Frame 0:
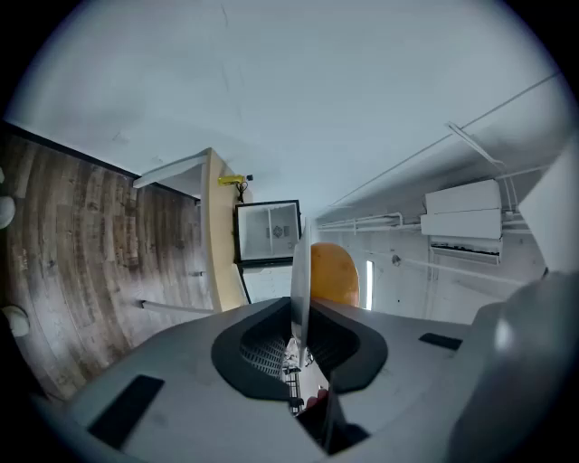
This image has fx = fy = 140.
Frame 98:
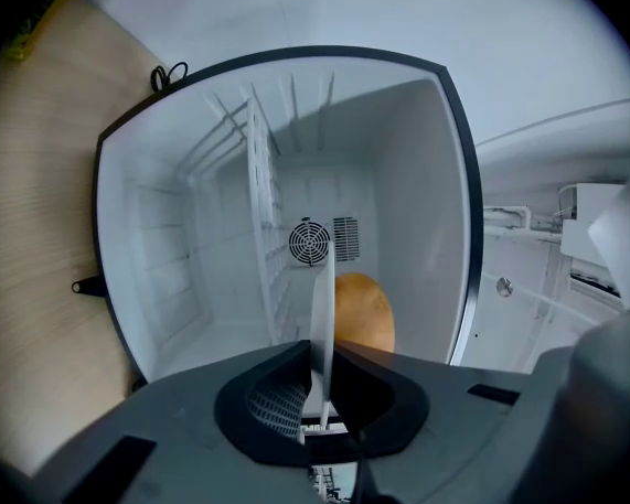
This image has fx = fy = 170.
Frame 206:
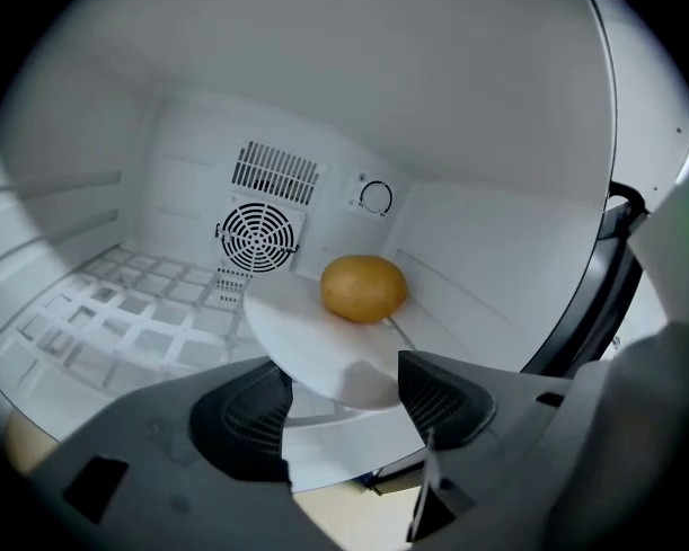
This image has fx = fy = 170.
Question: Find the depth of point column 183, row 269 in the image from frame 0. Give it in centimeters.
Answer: Around 115.5cm

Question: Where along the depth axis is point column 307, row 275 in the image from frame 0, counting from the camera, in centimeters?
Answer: Around 9.3cm

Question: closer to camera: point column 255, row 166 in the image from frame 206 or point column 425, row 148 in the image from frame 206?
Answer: Point column 425, row 148 in the image from frame 206

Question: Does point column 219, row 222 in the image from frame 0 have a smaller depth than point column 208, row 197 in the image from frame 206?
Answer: No

